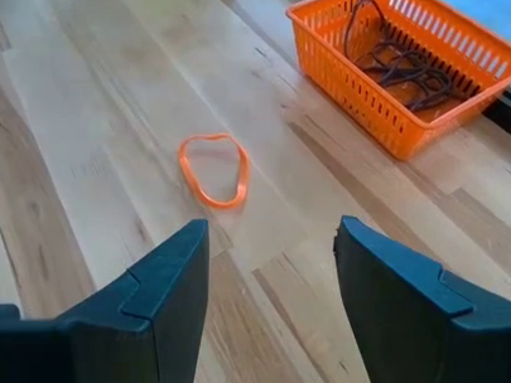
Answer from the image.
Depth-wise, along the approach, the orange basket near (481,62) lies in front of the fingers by 22.5 cm.
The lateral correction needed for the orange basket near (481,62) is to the right.
